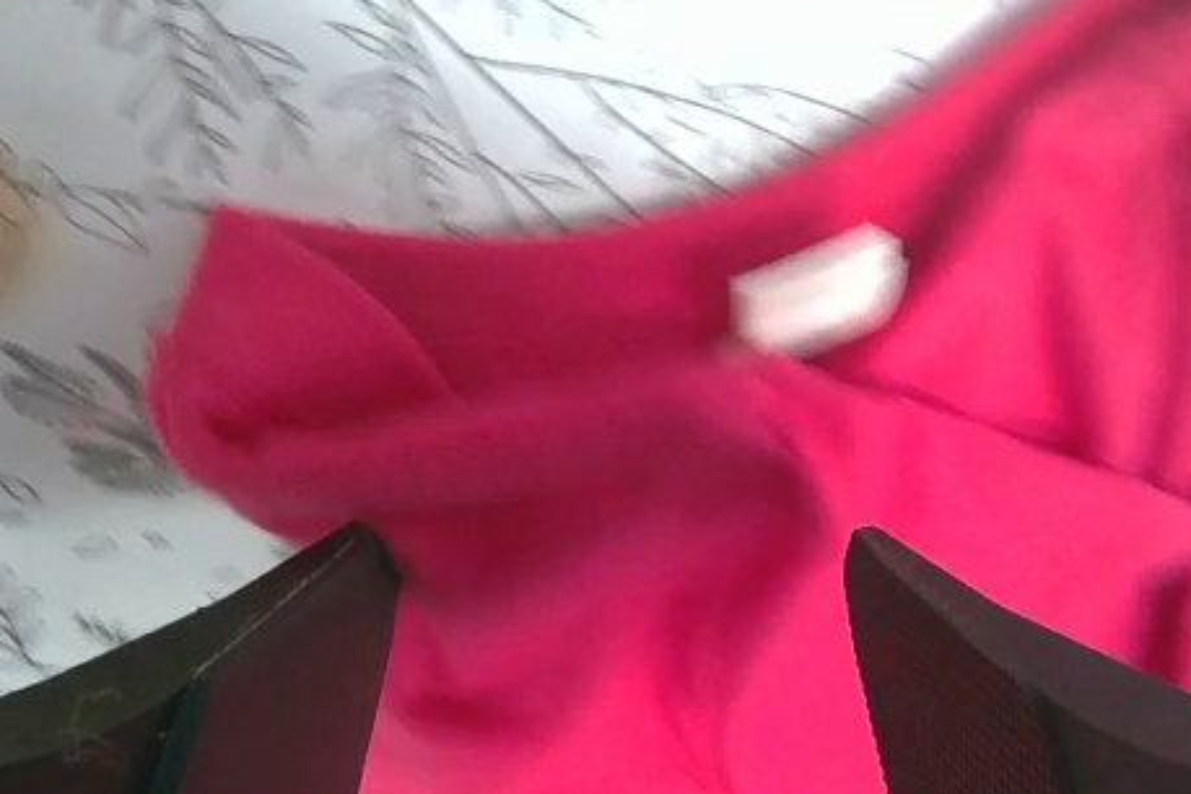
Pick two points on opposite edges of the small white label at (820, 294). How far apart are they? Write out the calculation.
Physical size ~ 1.7 cm
Opposite edges: (803, 252), (840, 344)
Apparent size = sqrt((840 - 803)**2 + (344 - 252)**2) = 99 px
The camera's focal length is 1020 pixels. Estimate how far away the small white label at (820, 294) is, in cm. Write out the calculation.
Distance from the camera = focal length * physical size / apparent size = 1020 * 1.7 / 99 = 17.5 cm
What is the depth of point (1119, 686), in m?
0.09
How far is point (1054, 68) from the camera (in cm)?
16.9
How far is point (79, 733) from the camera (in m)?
0.07
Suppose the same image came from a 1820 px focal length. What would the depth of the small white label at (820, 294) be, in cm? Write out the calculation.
Distance from the camera = focal length * physical size / apparent size = 1820 * 1.7 / 99 = 31.3 cm
